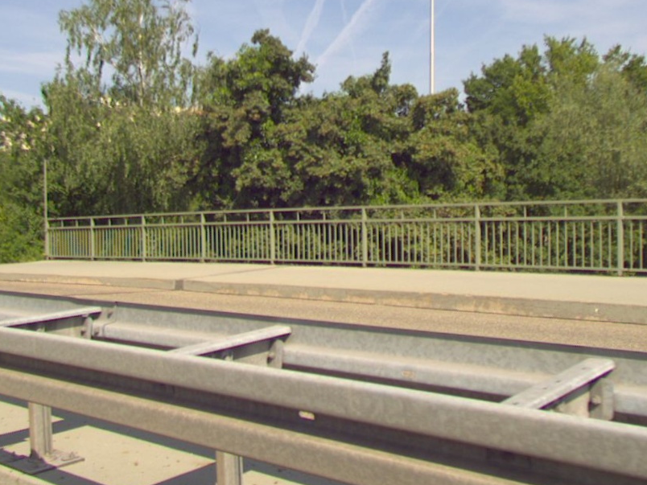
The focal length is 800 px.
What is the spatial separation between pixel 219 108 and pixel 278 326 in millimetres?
9837

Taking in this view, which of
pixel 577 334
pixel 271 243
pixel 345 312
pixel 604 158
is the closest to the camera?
pixel 577 334

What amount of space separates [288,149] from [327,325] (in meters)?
10.4

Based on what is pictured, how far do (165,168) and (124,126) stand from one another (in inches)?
120

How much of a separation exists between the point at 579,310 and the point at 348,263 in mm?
6584

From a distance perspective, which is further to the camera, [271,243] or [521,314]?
[271,243]

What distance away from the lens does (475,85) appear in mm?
55547

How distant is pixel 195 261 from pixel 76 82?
606 centimetres

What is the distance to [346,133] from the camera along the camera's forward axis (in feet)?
58.3

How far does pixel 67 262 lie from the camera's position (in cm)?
2254

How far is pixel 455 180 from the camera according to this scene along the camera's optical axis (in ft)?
61.8

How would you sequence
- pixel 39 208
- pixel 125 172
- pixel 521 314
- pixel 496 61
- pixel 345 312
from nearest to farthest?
1. pixel 521 314
2. pixel 345 312
3. pixel 125 172
4. pixel 39 208
5. pixel 496 61

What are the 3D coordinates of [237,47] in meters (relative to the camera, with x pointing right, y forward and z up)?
(-2.09, 19.23, 4.59)

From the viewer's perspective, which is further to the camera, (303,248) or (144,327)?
(303,248)

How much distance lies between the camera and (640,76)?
52.3m

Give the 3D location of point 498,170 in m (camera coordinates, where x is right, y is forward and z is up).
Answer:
(4.43, 20.61, 1.78)

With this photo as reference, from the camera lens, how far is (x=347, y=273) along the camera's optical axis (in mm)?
15121

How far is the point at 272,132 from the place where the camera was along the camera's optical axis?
1833 cm

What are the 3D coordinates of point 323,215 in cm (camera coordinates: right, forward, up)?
(-2, 1776, 60)

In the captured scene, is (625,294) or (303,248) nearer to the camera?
(625,294)

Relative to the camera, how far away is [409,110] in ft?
61.8

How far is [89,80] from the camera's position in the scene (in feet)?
70.1

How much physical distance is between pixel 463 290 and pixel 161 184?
12.0 meters
